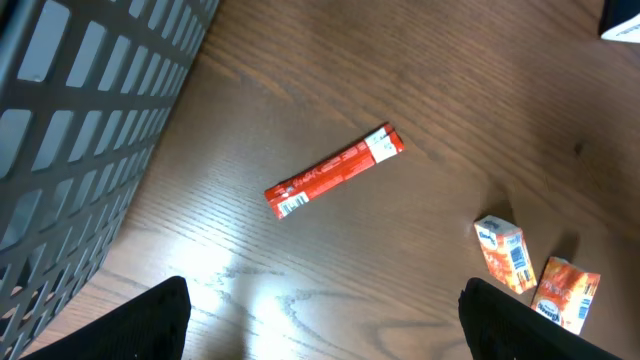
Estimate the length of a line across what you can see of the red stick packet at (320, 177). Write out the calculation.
Physical size: about 15.8 cm
Opposite edges: (270, 206), (397, 136)
Size in the image = sqrt((397 - 270)^2 + (206 - 136)^2) = 145 px
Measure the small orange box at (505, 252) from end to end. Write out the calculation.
Physical size: about 8.7 cm
Opposite edges: (494, 216), (519, 293)
Size in the image = sqrt((519 - 494)^2 + (293 - 216)^2) = 81 px
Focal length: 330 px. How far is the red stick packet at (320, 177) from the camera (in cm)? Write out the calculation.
Distance from the camera = focal length * physical size / size in the image = 330 * 15.8 / 145 = 36.0 cm
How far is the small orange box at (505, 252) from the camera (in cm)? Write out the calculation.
Distance from the camera = focal length * physical size / size in the image = 330 * 8.7 / 81 = 35.4 cm
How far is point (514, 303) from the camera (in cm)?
7.4
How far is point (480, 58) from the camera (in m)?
0.35
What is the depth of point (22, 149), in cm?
11.3
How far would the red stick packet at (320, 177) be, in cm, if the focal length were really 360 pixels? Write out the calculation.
Distance from the camera = focal length * physical size / size in the image = 360 * 15.8 / 145 = 39.2 cm
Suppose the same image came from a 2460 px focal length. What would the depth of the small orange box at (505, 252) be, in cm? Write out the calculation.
Distance from the camera = focal length * physical size / size in the image = 2460 * 8.7 / 81 = 264.2 cm
